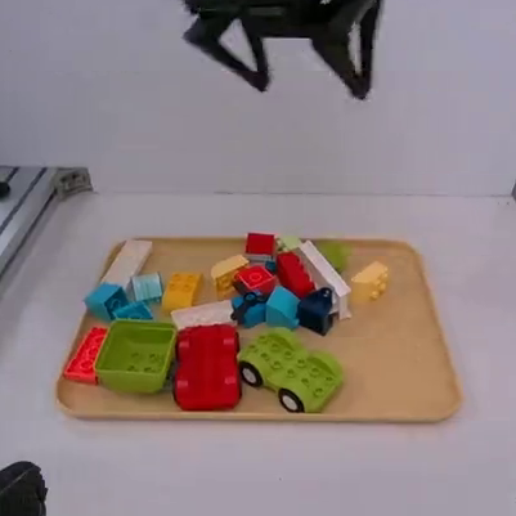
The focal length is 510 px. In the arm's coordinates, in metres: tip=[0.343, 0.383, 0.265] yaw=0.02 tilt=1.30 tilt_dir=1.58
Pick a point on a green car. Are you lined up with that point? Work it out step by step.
Green car: pixel (304, 377)
Going straight down, the gripper lands: below the picture
Error right in the picture ≈ 0.024 m
Error up in the picture ≈ 0.257 m
Picture right, in the arm's axes = (cos(yaw), sin(yaw)) = (cos(0.02), sin(0.02)) = (1.000, 0.020)
Picture up, in the arm's axes = (-sin(yaw), cos(yaw)) = (-0.020, 1.000)
Move = error right × picture right + error up × picture up = 0.024 × (1.000, 0.020) + 0.257 × (-0.020, 1.000) = (0.019, 0.257) m
New position = tip + move = (0.343, 0.383) + (0.019, 0.257) = (0.362, 0.640) m
Distance to move = √(0.019² + 0.257²) = 0.258 m
Lined up (within 0.02 m)? 0.258 ≥ 0.02, so no
